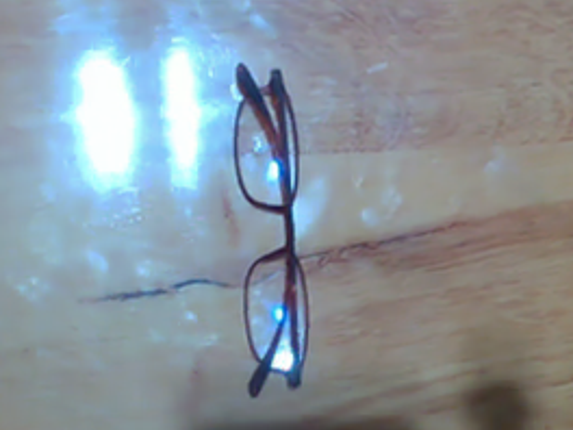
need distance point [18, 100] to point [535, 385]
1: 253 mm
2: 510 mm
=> 1: 253 mm
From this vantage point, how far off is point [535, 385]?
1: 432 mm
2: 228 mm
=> 1: 432 mm
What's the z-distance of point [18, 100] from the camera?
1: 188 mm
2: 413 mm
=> 2: 413 mm
